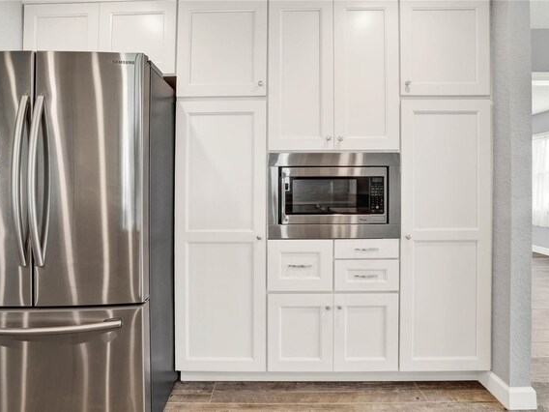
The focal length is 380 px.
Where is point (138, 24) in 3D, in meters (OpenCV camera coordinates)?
(-0.81, -1.08, 2.26)

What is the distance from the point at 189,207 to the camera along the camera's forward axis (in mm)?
2225

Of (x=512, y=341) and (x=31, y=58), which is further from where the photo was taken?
(x=512, y=341)

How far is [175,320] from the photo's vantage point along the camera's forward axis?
2.22 metres

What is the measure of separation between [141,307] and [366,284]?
1243mm

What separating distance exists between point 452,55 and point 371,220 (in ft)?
3.50

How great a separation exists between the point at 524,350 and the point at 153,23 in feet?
9.18

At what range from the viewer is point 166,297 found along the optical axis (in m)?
2.12

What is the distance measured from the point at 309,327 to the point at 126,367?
1010mm

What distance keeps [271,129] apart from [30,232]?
1320mm

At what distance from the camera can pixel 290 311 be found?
2.23 metres

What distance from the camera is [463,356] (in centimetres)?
223

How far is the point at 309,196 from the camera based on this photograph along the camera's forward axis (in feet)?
7.40

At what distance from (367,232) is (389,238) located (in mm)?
129

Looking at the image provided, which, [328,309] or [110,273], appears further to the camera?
[328,309]

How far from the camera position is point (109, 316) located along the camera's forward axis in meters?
1.76

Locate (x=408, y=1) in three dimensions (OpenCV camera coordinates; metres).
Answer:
(0.78, -1.19, 2.21)

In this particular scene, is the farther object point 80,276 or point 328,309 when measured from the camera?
point 328,309

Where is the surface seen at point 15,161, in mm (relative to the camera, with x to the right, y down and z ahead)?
(-1150, -200, 1687)

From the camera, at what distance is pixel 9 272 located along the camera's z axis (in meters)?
1.73

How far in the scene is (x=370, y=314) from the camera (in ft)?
7.31
